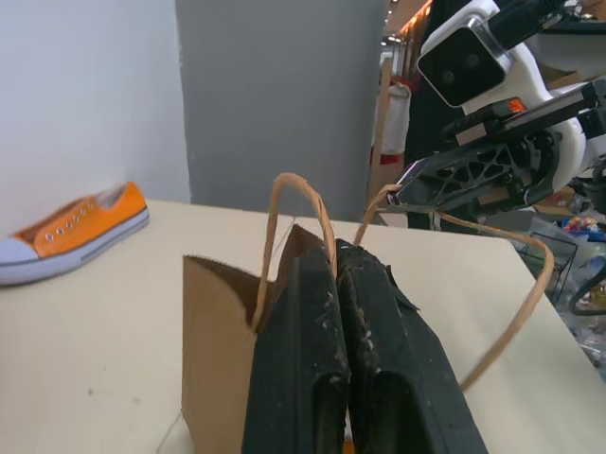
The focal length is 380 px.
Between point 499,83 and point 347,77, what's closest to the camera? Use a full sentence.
For point 499,83 versus point 347,77, closer to the camera is point 499,83.

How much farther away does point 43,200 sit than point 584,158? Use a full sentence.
Relative to the camera, point 43,200 is deeper than point 584,158 by 38.1 cm.

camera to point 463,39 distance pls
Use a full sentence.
Relative to the camera, point 463,39 sits at a depth of 18.9 cm.

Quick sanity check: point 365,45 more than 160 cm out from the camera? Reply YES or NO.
NO

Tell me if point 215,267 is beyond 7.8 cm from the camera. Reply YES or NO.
YES

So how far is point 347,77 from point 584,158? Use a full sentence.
Point 347,77 and point 584,158 are 80.0 cm apart.

